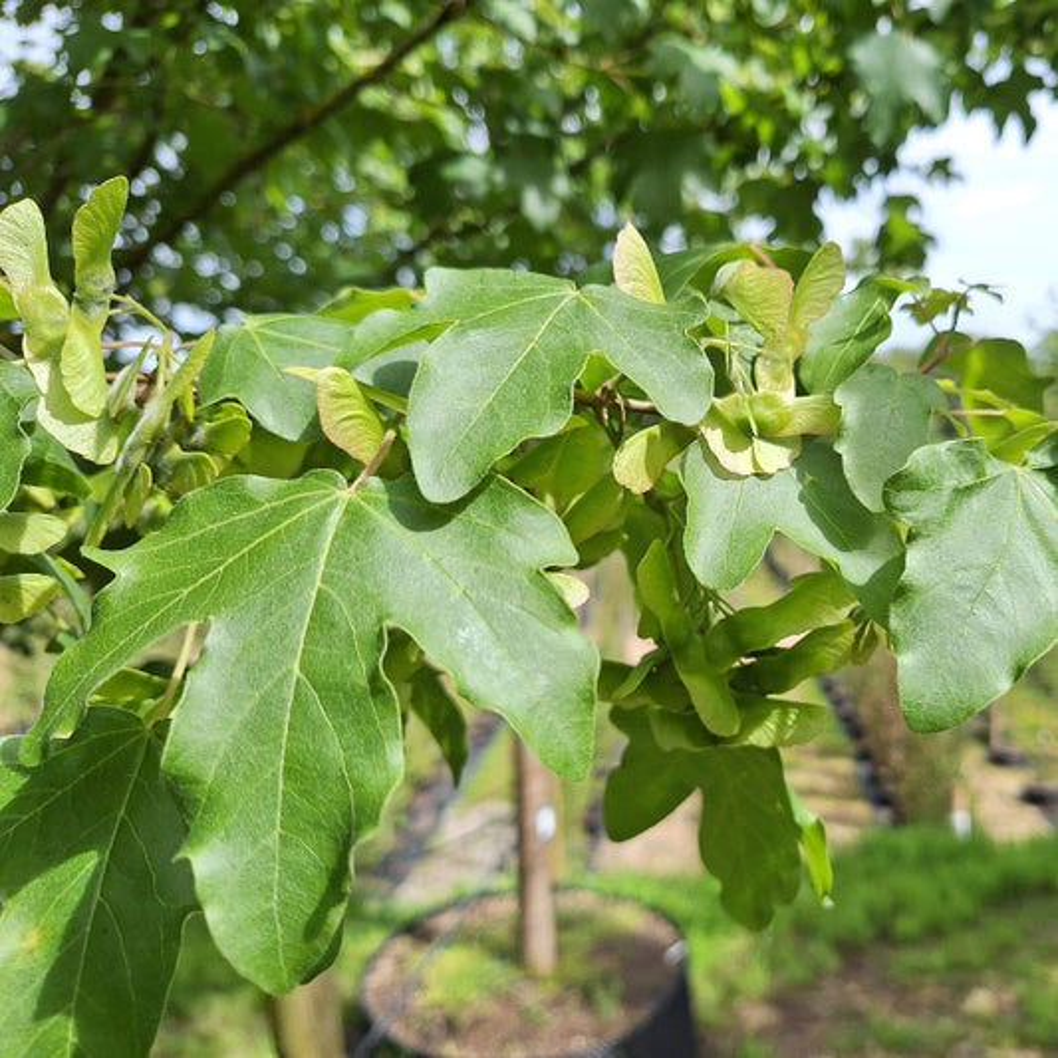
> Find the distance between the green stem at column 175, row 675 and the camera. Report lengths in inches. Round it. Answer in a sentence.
The green stem at column 175, row 675 appears at a camera distance of 13in.
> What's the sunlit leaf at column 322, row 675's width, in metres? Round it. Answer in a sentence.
The true width of the sunlit leaf at column 322, row 675 is 0.08m.
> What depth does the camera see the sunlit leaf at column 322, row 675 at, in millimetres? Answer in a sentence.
In this image, the depth of the sunlit leaf at column 322, row 675 is roughly 305mm.
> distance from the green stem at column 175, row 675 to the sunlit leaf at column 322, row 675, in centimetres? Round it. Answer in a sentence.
distance from the green stem at column 175, row 675 to the sunlit leaf at column 322, row 675 is roughly 3cm
